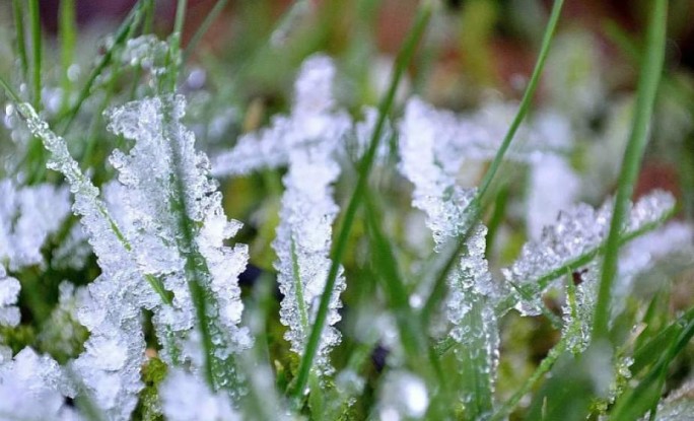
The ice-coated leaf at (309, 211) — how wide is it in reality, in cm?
0.7 cm
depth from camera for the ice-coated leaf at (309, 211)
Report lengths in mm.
145 mm
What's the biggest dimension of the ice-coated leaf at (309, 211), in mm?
41 mm
